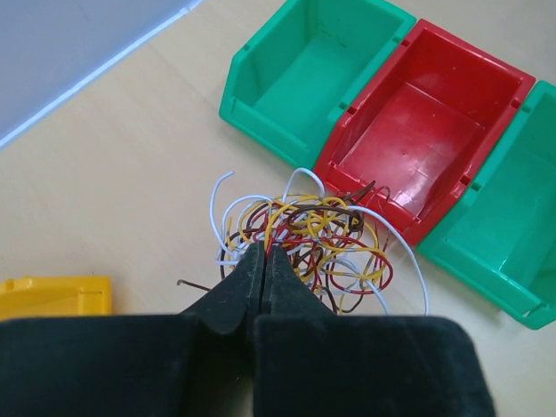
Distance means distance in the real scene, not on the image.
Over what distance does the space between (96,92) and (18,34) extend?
8.9 cm

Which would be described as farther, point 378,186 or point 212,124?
point 212,124

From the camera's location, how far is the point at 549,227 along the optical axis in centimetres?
34.4

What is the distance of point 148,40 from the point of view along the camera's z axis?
17.41 inches

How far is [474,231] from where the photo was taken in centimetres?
34.8

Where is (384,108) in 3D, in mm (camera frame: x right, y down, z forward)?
(120, -112, 390)

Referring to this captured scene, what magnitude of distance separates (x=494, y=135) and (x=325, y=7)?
223 millimetres

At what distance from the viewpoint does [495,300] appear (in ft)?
0.989

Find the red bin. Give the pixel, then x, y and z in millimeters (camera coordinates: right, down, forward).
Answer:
(422, 128), at (159, -88, 383)

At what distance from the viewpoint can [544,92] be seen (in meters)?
0.300

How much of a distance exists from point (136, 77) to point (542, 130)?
0.448 m

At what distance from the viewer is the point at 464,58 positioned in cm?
32.8

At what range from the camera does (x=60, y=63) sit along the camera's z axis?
40.1 cm

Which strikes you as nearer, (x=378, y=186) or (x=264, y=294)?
(x=264, y=294)

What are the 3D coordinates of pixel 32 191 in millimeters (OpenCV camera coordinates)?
(-277, -19, 392)

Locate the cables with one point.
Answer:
[306, 235]

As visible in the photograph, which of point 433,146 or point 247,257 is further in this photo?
point 433,146

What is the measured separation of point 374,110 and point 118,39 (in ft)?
1.058

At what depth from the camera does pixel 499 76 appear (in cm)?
31.9
